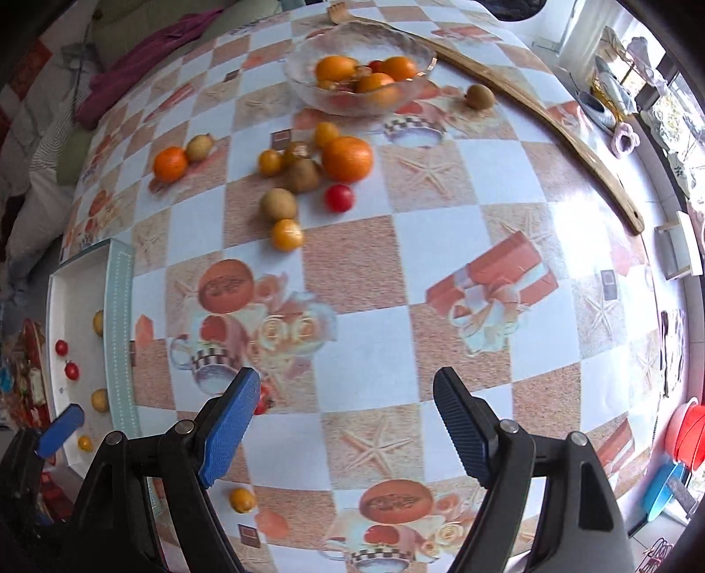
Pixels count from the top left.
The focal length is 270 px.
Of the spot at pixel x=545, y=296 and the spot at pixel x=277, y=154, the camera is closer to the spot at pixel x=545, y=296.
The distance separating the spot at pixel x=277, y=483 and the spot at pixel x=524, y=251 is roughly 25.0 centimeters.
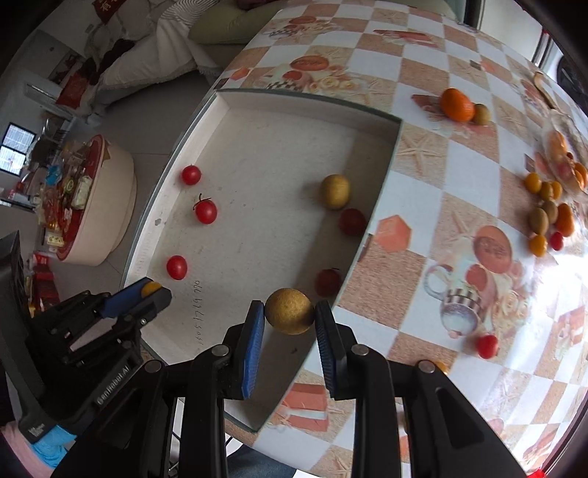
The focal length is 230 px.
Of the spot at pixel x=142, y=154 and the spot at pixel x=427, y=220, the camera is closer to the spot at pixel x=427, y=220.
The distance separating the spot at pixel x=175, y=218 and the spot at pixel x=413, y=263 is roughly 24.3 centimeters.
